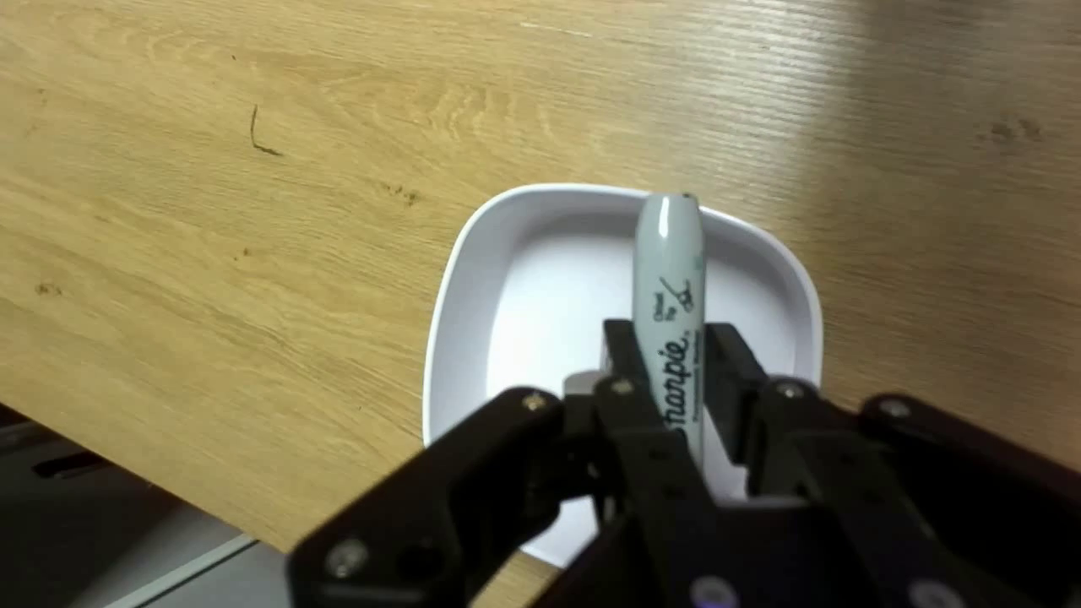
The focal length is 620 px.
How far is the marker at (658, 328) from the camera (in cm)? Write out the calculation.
Physical size ~ 1.7 cm
Edge pixels: (634, 328), (702, 329)
Size in the image = sqrt((702 - 634)**2 + (329 - 328)**2) = 68 px
Depth = focal length * physical size / size in the image = 620 * 1.7 / 68 = 15.5 cm
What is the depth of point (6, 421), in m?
1.190
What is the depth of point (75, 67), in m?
0.462
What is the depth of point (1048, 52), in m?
0.264
